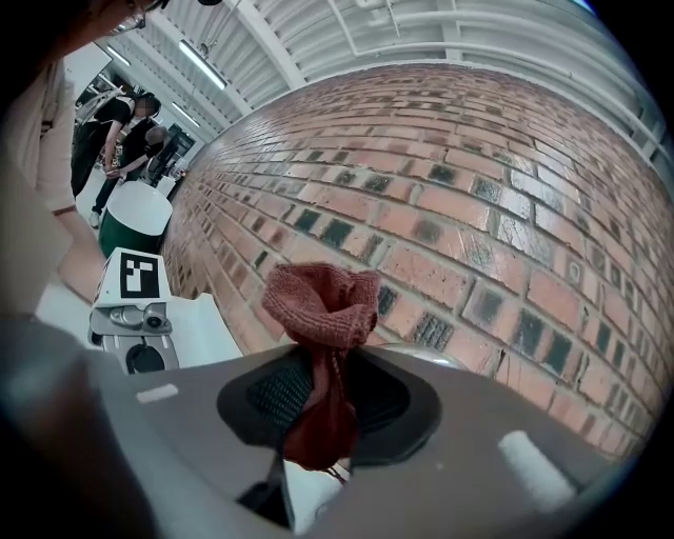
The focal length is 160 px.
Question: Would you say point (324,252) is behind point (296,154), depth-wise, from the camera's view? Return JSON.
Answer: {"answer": false}

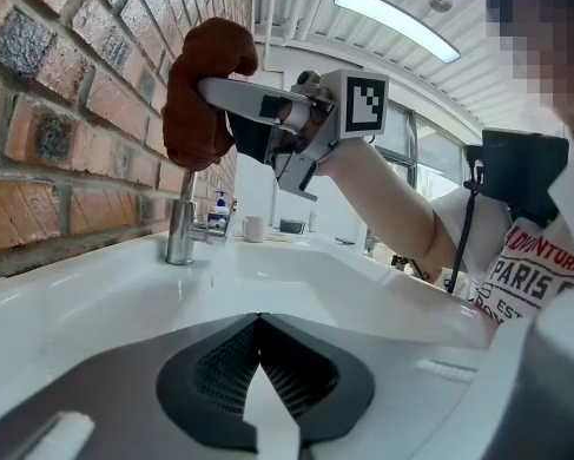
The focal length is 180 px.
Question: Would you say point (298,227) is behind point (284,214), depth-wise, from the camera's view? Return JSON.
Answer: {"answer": false}

